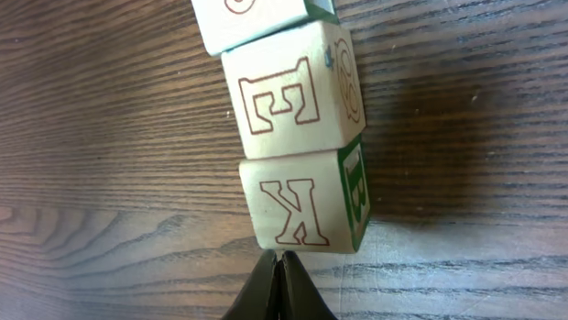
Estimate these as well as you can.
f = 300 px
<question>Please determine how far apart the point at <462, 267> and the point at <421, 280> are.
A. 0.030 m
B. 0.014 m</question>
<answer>B</answer>
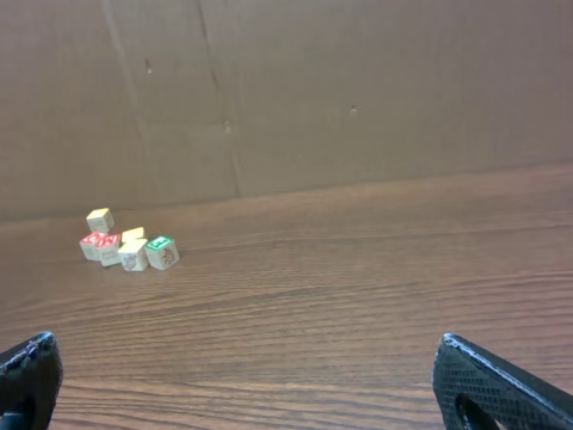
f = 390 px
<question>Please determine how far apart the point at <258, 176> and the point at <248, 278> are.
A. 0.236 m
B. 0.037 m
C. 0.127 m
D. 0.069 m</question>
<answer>A</answer>
